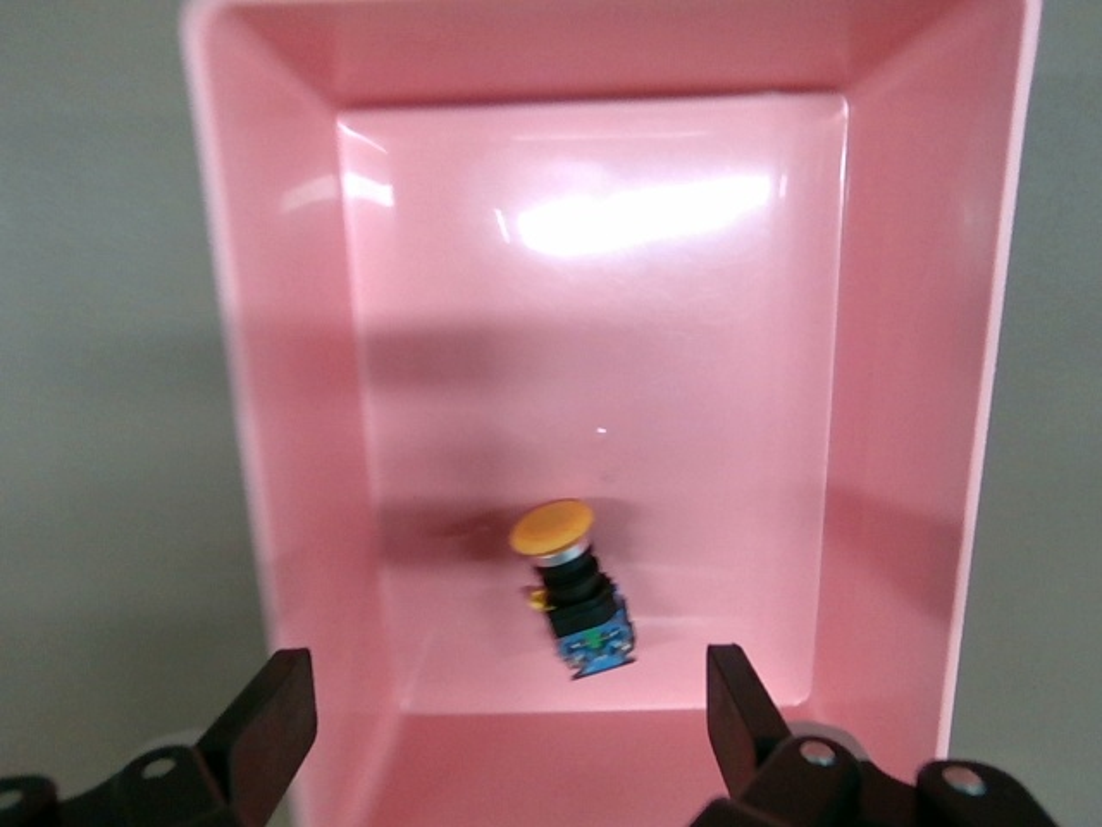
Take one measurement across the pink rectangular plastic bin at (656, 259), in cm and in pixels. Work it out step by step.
Real size ≈ 24.1 cm
Opposite edges: (240, 413), (985, 413)
Size in the image = 985 − 240 = 745 px
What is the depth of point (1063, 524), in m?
0.32
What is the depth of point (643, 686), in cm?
34.7
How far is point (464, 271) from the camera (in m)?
0.30
